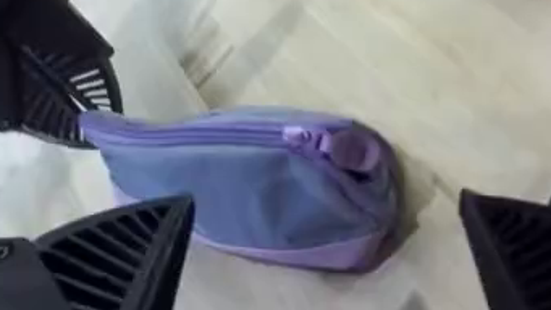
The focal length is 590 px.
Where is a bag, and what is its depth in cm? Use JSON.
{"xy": [286, 171], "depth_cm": 28.5}
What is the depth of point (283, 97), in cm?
42.1
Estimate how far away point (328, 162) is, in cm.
27.9
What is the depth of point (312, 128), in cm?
27.7
